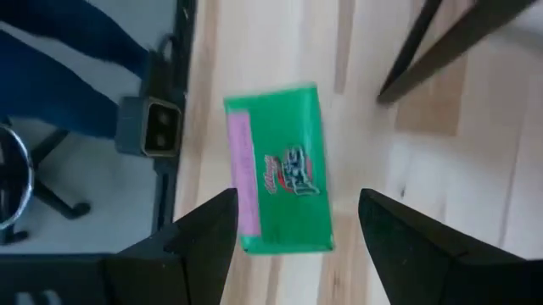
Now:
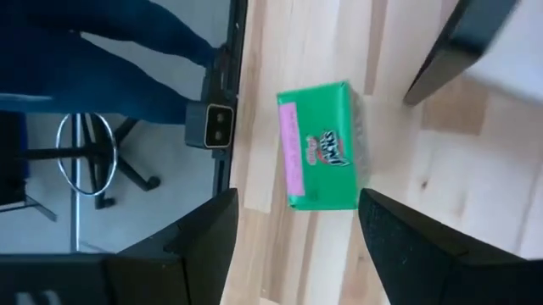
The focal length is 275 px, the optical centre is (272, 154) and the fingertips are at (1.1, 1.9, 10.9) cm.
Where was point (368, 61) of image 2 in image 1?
[337, 58]
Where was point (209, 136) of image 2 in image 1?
[149, 141]
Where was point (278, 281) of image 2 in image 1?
out of view
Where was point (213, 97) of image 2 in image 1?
[155, 94]
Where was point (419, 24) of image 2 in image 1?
[390, 17]
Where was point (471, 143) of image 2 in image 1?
[446, 145]
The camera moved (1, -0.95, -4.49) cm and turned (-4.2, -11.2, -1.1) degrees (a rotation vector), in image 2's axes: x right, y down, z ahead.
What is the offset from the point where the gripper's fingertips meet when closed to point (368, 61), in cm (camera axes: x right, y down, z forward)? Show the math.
Match in image 1: (337, 58)
Lens distortion: small
With the camera's turn undone = (337, 58) rotated by (4.2, 11.2, 1.1) degrees = (403, 29)
Shift in x = 403 − 368 = 35 px
Pixels from centre = 403 − 272 = 131 px
Depth = (focal length × move right − pixels from centre × move ahead) / shift = (275 × 1 − 131 × (-4.49)) / 35 = (275 − (-588.19)) / 35 = 863.19 / 35 = 24.7 cm
Right of the camera = (x − centre x) × depth / focal length = (368 − 272) × 24.7 / 275 = 8.6 cm
Down from the camera = (y − centre y) × depth / focal length = (61 − 154) × 24.7 / 275 = -8.4 cm
From the fingertips = (right, down, depth) − fingertips = (8.6, -8.4, 24.7) − (1.1, 1.9, 10.9) = (7.5, -10.3, 13.8) cm
Between the fingers? no
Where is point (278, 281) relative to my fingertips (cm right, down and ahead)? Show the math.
Match in image 1: out of view, so can't triangulate
Depth ≈ 30.3 cm
Right of the camera ≈ 0.6 cm
Down from the camera ≈ 14.2 cm
From the fingertips = (right, down, depth) − fingertips = (0.6, 14.2, 30.3) − (1.1, 1.9, 10.9) = (-0.5, 12.3, 19.4) cm
Between the fingers? no
